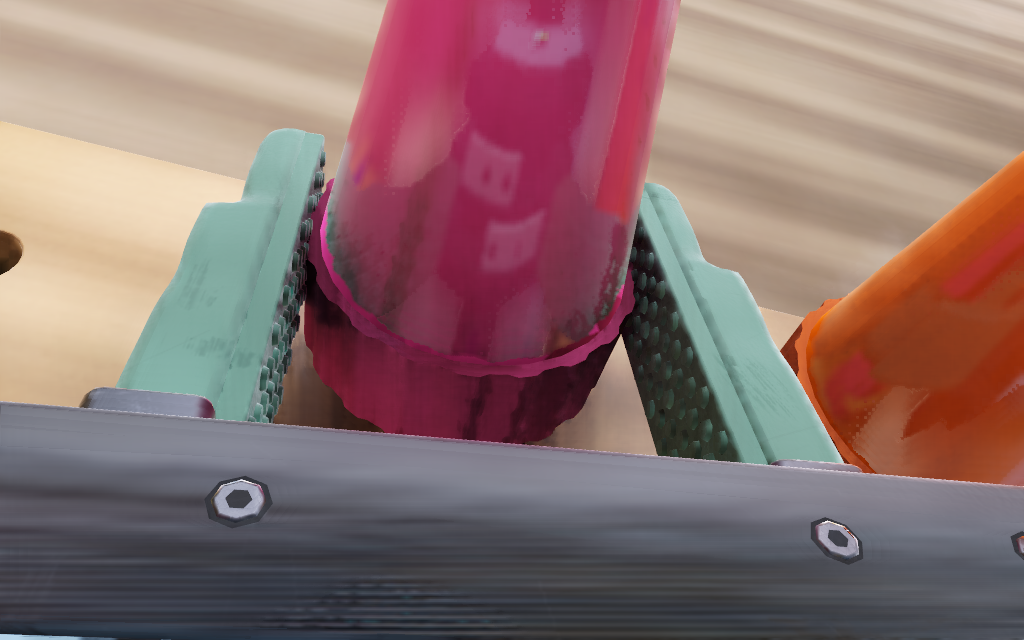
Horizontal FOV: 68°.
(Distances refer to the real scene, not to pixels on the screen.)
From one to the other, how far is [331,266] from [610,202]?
4.6 cm

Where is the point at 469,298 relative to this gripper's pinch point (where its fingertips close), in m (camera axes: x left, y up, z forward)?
(-0.002, -0.020, -0.041)

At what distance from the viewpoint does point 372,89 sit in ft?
0.34

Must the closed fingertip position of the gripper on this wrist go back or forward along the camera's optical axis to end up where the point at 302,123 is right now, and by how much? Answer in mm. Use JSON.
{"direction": "forward", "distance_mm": 89}

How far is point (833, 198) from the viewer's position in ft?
0.91

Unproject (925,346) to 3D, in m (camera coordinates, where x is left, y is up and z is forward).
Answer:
(-0.068, -0.004, 0.125)

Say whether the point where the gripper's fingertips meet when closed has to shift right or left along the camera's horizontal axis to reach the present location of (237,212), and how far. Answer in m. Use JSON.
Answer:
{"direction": "left", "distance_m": 0.032}

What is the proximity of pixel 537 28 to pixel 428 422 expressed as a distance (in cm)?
6.6

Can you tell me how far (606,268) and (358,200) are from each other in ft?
0.12

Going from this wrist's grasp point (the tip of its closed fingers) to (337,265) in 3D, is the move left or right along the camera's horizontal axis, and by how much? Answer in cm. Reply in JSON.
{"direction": "left", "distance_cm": 1.9}

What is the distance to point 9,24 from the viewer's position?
0.24m

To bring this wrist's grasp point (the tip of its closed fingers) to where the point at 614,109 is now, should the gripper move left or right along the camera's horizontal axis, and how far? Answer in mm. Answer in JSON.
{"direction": "right", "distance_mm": 21}

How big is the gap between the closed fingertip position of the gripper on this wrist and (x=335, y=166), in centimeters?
9.3

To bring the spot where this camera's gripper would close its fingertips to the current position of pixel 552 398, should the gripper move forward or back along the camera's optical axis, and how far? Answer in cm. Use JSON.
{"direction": "back", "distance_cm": 2.4}

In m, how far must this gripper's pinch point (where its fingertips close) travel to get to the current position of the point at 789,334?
0.09

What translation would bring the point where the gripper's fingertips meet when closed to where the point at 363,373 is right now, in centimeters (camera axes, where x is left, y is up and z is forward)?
(1.6, -3.2, -2.8)

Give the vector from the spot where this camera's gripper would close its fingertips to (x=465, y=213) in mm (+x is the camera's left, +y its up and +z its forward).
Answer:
(-2, -9, -49)

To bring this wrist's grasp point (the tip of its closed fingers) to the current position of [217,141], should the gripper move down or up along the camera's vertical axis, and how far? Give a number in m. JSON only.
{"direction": "up", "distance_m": 0.029}

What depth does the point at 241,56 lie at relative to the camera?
0.26m

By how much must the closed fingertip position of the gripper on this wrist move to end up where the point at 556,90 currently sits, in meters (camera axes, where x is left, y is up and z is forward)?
(-0.013, 0.004, -0.060)
